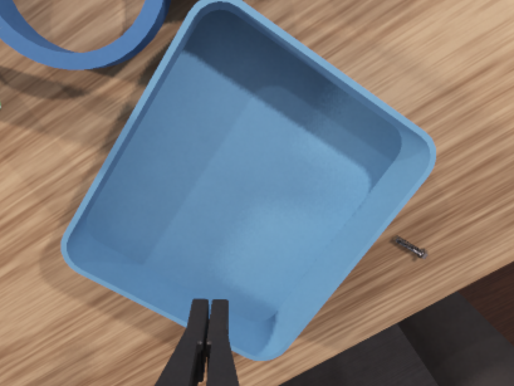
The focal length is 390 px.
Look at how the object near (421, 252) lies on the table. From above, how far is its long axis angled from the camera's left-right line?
around 33°

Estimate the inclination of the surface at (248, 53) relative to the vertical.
around 90°

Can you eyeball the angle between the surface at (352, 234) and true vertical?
around 0°

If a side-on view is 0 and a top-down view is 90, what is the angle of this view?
around 70°

